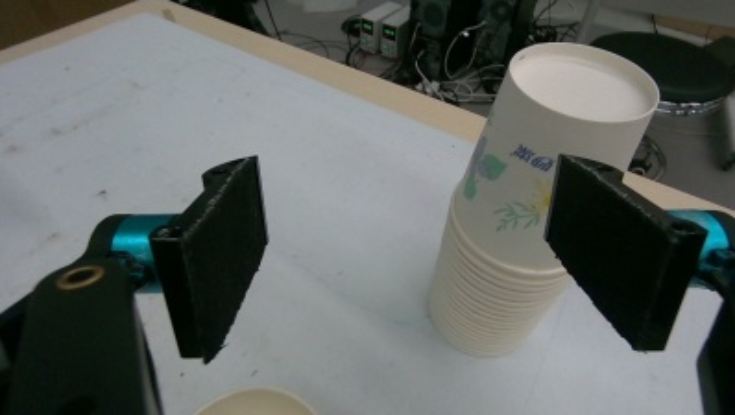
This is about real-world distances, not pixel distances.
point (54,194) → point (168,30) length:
312 mm
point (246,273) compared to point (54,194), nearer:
Point (246,273)
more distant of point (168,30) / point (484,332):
Point (168,30)
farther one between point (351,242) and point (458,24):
Point (458,24)
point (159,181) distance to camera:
362 mm
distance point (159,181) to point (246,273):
313 mm
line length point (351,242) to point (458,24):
1463 mm
